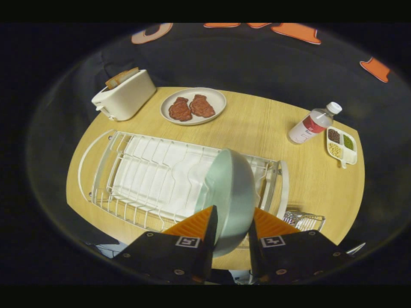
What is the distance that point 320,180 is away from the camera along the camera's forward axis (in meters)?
0.293

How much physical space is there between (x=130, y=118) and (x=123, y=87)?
0.461ft

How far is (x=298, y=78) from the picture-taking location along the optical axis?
11.82 inches

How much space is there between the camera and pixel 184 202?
308 mm

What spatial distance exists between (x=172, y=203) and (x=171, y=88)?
0.426m

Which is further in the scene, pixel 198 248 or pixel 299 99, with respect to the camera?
pixel 299 99

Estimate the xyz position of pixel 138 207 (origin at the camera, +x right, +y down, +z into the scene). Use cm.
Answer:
(-18.1, 15.5, 31.2)

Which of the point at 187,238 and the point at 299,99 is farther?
the point at 299,99

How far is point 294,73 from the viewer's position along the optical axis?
0.292 meters

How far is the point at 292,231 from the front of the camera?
0.238 ft

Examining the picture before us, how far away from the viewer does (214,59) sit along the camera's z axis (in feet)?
1.150

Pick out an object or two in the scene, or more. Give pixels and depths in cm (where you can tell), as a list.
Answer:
- pale green plate [230,192]
- rack [142,180]: 33.6 cm

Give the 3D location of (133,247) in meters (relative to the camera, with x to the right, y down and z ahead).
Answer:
(-0.049, 0.065, 0.060)

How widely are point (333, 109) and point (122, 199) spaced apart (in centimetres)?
55.0

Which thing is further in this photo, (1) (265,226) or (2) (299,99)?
(2) (299,99)

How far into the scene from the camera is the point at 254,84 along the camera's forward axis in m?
0.402

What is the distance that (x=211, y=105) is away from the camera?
1.294 feet

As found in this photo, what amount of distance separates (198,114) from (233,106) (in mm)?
110
